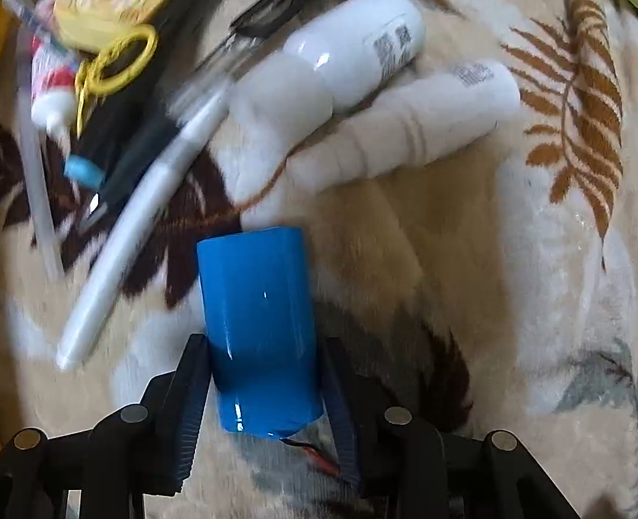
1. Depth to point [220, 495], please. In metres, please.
Looks like 0.114 m.
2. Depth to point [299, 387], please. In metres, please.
Looks like 0.107 m.
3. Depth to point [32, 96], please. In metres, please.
Looks like 0.105 m.
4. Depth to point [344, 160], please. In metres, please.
Looks like 0.113 m.
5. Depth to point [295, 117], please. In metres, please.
Looks like 0.106 m.
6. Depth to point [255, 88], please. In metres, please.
Looks like 0.098 m.
